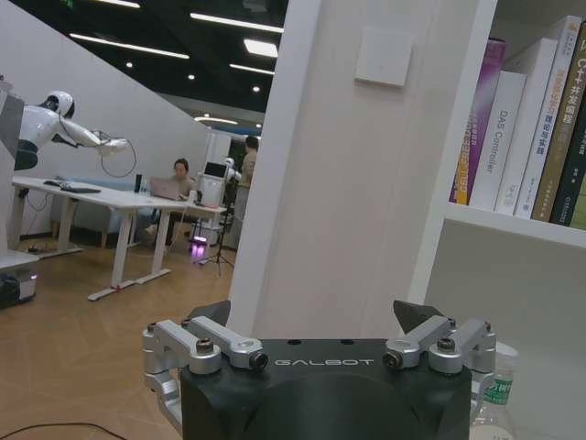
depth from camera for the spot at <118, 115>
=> 4.63m
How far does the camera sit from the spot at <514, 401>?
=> 0.62m
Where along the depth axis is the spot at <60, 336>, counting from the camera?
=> 2.02m
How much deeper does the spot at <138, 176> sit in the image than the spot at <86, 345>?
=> 2.12m
